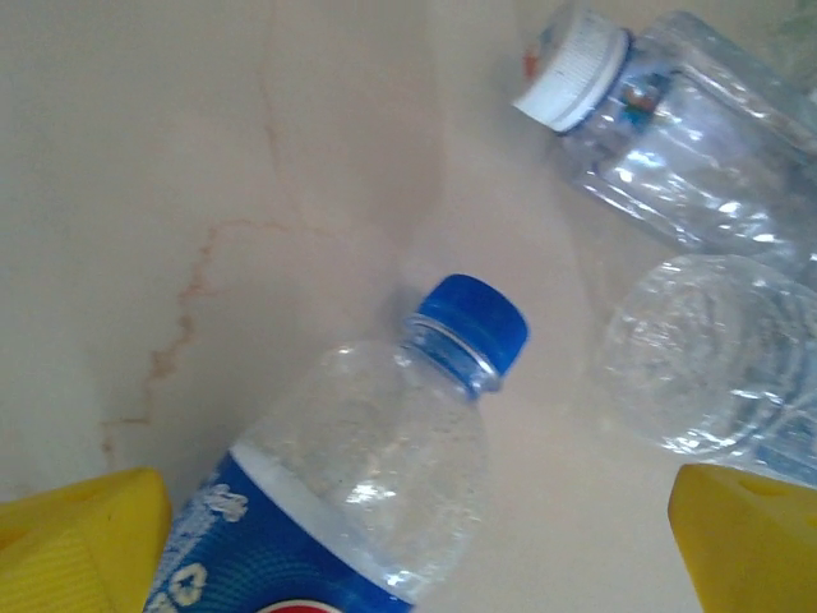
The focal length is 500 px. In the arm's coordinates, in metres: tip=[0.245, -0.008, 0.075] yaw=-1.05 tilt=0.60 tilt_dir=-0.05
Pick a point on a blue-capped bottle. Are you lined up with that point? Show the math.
Blue-capped bottle: pixel (341, 507)
Spot straight below the gripper: (401, 478)
Gap right in the image: about -0.014 m
Gap up in the image: about -0.004 m
Image right, in the arm's axes = (cos(yaw), sin(yaw)) = (cos(-1.05), sin(-1.05)) = (0.498, -0.867)
Image up, in the arm's axes = (-sin(yaw), cos(yaw)) = (0.867, 0.498)
Move = gap right * image right + gap up * image up = -0.014 * (0.498, -0.867) + (-0.004) * (0.867, 0.498) = (-0.010, 0.010) m
Goal = tip + move = (0.245, -0.008) + (-0.010, 0.010) = (0.235, 0.002) m
Distance to move = sqrt((-0.010)^2 + 0.010^2) = 0.014 m
Lined up (within 0.02 m)? 0.014 < 0.02, so yes
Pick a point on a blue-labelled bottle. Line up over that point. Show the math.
Blue-labelled bottle: pixel (682, 130)
Spot straight below the gripper: (401, 478)
Gap right in the image: about 0.082 m
Gap up in the image: about 0.082 m
Image right, in the arm's axes = (cos(yaw), sin(yaw)) = (cos(-1.05), sin(-1.05)) = (0.498, -0.867)
Image up, in the arm's axes = (-sin(yaw), cos(yaw)) = (0.867, 0.498)
Move = gap right * image right + gap up * image up = 0.082 * (0.498, -0.867) + 0.082 * (0.867, 0.498) = (0.112, -0.030) m
Goal = tip + move = (0.245, -0.008) + (0.112, -0.030) = (0.357, -0.038) m
Distance to move = sqrt(0.112^2 + (-0.030)^2) = 0.116 m
Lined up before the move (within 0.02 m)? 0.116 >= 0.02, so no
